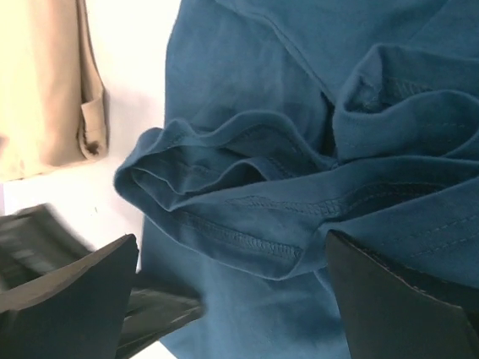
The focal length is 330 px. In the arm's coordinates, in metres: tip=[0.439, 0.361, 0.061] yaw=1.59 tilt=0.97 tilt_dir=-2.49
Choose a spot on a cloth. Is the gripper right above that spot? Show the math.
Cloth: at (322, 113)
Spot straight below the gripper: (266, 230)
Gap right in the image ≈ 0.024 m
Gap up in the image ≈ 0.058 m
Image right, in the arm's axes = (cos(yaw), sin(yaw)) = (cos(1.59), sin(1.59)) = (-0.019, 1.000)
Image up, in the arm's axes = (-sin(yaw), cos(yaw)) = (-1.000, -0.019)
Move = gap right × image right + gap up × image up = 0.024 × (-0.019, 1.000) + 0.058 × (-1.000, -0.019) = (-0.058, 0.023) m
New position = tip + move = (0.439, 0.361) + (-0.058, 0.023) = (0.381, 0.384) m
Distance to move = √((-0.058)² + 0.023²) = 0.062 m
Lined up (within 0.02 m)? 0.062 ≥ 0.02, so no
